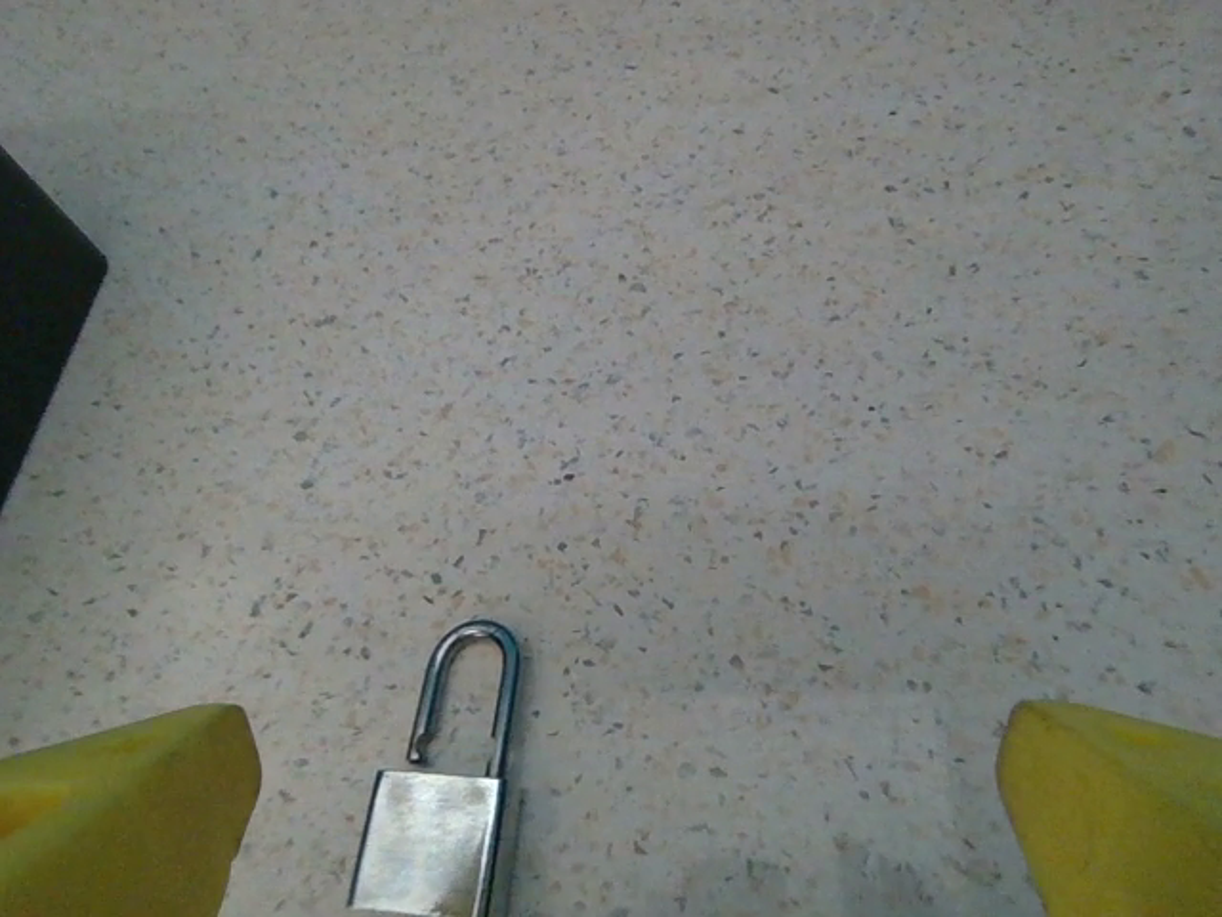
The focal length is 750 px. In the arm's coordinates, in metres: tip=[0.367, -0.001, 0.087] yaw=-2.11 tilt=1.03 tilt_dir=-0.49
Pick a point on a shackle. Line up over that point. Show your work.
Shackle: pixel (472, 677)
Where the gripper would land: (657, 825)
Gap right in the image ≈ -0.043 m
Gap up in the image ≈ 0.033 m
Image right, in the arm's axes = (cos(yaw), sin(yaw)) = (cos(-2.11), sin(-2.11)) = (-0.513, -0.858)
Image up, in the arm's axes = (-sin(yaw), cos(yaw)) = (0.858, -0.513)
Move = gap right × image right + gap up × image up = -0.043 × (-0.513, -0.858) + 0.033 × (0.858, -0.513) = (0.050, 0.020) m
Target = tip + move = (0.367, -0.001) + (0.050, 0.020) = (0.417, 0.019) m
Distance to move = √(0.050² + 0.020²) = 0.054 m
Lined up before the move (within 0.02 m)? 0.054 ≥ 0.02, so no
